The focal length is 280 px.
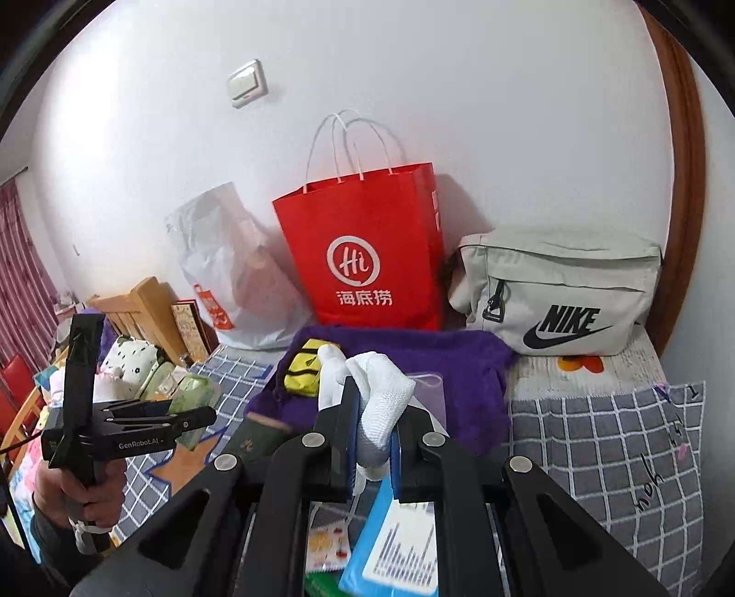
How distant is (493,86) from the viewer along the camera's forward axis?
0.973 ft

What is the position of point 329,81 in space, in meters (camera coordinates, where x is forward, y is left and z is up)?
(0.356, 0.073, 0.388)

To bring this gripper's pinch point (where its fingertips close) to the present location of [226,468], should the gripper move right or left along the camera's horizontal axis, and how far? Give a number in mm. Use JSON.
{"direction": "left", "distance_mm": 40}

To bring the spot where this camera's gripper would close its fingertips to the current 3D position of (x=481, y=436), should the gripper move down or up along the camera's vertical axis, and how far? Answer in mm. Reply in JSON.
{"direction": "down", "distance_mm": 105}

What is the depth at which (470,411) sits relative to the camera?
326 mm

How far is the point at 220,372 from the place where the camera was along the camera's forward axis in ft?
1.664

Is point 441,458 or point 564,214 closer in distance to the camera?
point 441,458

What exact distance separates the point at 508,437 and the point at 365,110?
20.50 inches

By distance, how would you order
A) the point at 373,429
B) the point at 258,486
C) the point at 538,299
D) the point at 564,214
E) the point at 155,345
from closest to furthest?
the point at 258,486
the point at 373,429
the point at 538,299
the point at 564,214
the point at 155,345

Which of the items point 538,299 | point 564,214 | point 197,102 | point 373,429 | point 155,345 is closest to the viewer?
point 373,429

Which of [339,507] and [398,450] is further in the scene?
[339,507]

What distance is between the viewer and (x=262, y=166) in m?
0.485

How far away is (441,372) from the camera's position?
0.395m

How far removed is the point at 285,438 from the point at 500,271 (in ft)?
1.148

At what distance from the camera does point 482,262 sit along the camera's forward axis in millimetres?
372

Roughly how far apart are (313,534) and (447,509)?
291 mm

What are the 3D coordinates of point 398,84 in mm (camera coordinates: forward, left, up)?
(337, -39, 358)

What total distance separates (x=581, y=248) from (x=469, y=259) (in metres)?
0.169

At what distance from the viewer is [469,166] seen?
390 mm

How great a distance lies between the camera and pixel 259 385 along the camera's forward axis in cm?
46.5

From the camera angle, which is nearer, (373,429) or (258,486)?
(258,486)

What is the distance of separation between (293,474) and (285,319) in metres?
0.471

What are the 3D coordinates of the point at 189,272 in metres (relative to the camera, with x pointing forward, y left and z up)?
(0.429, 0.332, 0.072)

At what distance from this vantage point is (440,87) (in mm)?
323

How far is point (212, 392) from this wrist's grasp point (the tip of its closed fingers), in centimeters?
18.9

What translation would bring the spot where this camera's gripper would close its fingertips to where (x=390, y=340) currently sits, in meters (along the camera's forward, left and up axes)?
(0.326, -0.026, -0.009)

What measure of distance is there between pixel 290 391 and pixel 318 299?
172 mm
